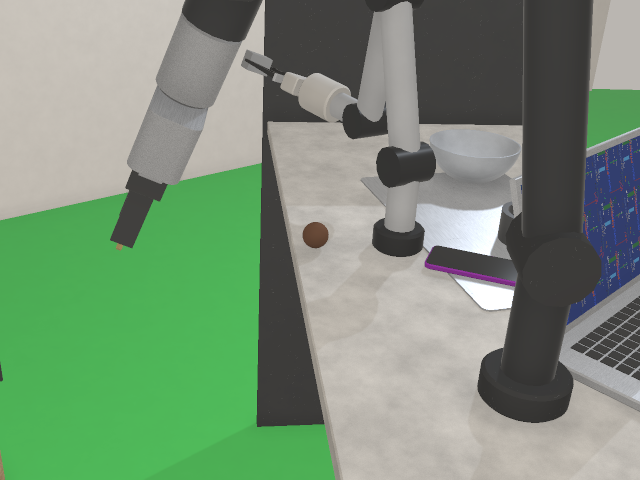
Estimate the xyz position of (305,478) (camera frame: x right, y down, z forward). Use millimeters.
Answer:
(-37, 613, 1930)

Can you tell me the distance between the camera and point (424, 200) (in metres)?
1.331

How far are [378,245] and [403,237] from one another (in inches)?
1.68

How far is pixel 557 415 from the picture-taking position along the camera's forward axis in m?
0.791

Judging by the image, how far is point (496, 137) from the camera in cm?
148.5

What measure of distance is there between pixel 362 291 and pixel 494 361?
0.248 meters

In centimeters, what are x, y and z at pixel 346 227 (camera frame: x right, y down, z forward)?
(4.3, -2.0, 121.6)

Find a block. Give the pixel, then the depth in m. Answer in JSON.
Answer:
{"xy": [257, 60], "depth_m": 1.428}

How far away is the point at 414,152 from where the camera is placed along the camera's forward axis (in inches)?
42.48

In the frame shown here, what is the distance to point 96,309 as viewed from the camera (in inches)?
103.11

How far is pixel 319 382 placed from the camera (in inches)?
33.43

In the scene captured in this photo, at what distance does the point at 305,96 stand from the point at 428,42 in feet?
1.616

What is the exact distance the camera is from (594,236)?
976mm

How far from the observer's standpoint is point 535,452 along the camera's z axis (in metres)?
0.749

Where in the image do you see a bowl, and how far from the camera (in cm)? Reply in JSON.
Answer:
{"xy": [475, 148], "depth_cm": 150.4}

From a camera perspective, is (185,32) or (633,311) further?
(633,311)

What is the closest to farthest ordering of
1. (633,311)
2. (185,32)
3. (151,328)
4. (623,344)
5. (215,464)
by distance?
(185,32) < (623,344) < (633,311) < (215,464) < (151,328)

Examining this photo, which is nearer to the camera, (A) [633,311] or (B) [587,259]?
(B) [587,259]

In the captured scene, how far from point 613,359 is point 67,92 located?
2.847m
